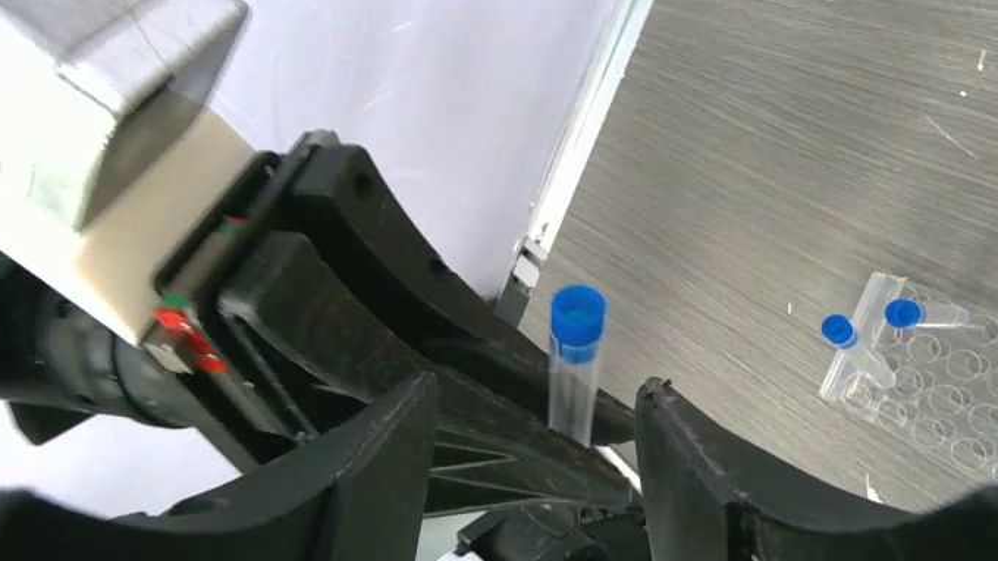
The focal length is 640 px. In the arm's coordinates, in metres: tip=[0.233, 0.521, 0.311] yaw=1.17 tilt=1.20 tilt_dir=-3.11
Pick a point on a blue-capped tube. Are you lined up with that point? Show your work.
Blue-capped tube: pixel (580, 306)
Where the gripper would land if lowered vertically: (570, 387)
Gap right in the picture ≈ 0.013 m
Gap up in the picture ≈ 0.018 m
Picture right, in the arm's axes = (cos(yaw), sin(yaw)) = (cos(1.17), sin(1.17)) = (0.390, 0.921)
Picture up, in the arm's axes = (-sin(yaw), cos(yaw)) = (-0.921, 0.390)
Move = gap right · picture right + gap up · picture up = 0.013 · (0.390, 0.921) + 0.018 · (-0.921, 0.390) = (-0.012, 0.019) m
Target = tip + move = (0.233, 0.521) + (-0.012, 0.019) = (0.221, 0.540) m
Distance to move = √((-0.012)² + 0.019²) = 0.022 m
Lined up (within 0.02 m)? 0.022 ≥ 0.02, so no
